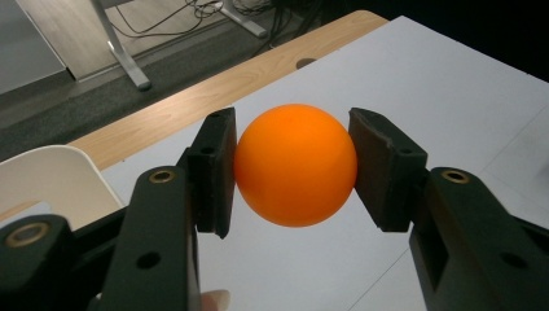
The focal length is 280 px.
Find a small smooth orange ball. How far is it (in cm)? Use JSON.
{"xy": [294, 153], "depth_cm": 9.5}
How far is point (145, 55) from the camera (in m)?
1.687
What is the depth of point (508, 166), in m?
0.359
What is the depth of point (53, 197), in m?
0.212
